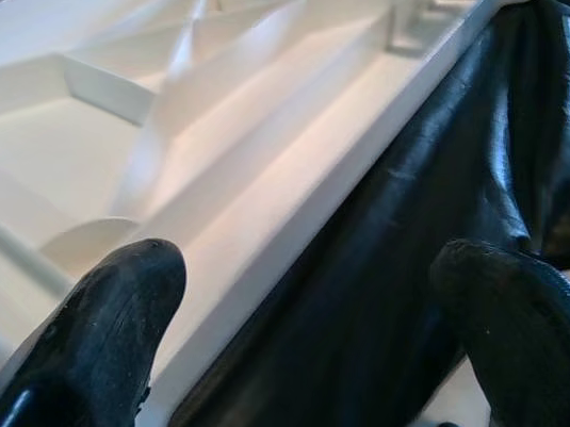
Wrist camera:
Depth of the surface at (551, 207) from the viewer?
21.7 cm.
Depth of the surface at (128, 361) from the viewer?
7.2 cm.
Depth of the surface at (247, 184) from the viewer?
17.6 cm.
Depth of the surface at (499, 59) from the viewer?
28.2 cm.
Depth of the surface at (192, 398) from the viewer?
15.1 cm.
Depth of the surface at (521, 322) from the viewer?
7.4 cm.
